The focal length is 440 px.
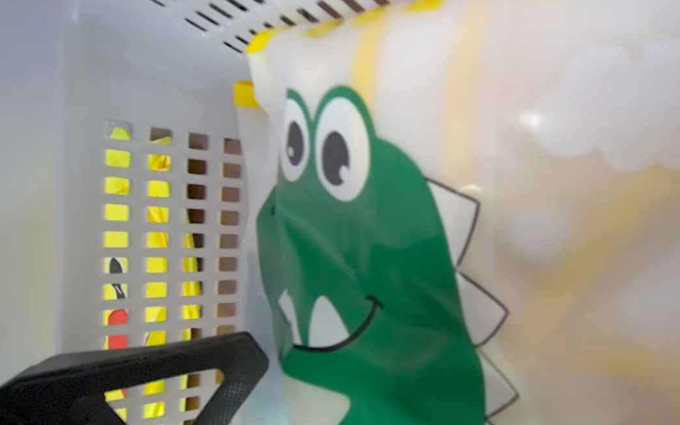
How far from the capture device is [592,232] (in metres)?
0.081

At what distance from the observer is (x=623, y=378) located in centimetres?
7.9

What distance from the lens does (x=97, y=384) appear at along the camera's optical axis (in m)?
0.161

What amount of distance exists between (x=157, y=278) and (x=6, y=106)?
0.395 m

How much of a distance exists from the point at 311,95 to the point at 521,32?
66 millimetres

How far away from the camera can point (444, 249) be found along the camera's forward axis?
103 millimetres

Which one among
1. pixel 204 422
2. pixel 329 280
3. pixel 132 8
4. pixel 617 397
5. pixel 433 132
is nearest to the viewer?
pixel 617 397

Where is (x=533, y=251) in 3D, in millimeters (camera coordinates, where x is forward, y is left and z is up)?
(89, -43, -8)

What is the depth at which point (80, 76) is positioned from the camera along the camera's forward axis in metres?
0.194

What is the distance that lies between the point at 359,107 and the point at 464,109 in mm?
34

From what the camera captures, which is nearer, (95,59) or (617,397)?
(617,397)

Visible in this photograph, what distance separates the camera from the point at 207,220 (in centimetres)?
20.9

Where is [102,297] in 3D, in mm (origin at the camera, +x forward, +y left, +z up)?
(201, 94, -34)

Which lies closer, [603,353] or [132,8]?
[603,353]

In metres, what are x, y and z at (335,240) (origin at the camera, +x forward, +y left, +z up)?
(0.131, 0.000, -0.008)

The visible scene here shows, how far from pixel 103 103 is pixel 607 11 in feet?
0.605

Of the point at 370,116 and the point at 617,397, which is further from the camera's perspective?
the point at 370,116

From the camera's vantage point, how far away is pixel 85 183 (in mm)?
198

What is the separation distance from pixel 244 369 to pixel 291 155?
0.233 ft

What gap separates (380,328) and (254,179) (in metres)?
0.099

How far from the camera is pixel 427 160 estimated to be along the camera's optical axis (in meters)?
0.107

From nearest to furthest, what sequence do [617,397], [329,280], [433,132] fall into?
[617,397], [433,132], [329,280]

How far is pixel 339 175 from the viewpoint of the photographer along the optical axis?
129mm
